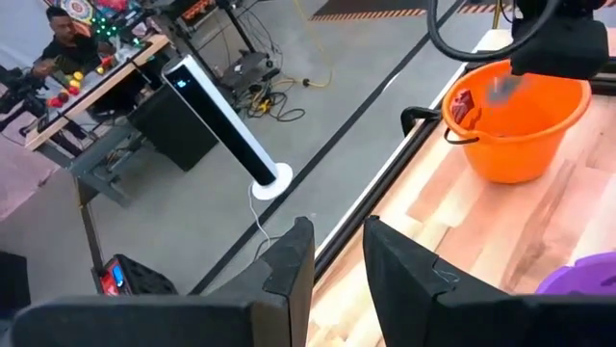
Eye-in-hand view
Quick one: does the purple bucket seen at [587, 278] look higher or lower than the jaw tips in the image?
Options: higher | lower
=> lower
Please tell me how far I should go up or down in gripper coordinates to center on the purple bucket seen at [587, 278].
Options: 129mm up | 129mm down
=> 129mm down
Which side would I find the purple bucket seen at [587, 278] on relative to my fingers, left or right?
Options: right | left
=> right
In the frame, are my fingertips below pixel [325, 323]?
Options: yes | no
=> no
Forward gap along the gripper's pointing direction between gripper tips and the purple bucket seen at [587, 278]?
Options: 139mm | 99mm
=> 139mm
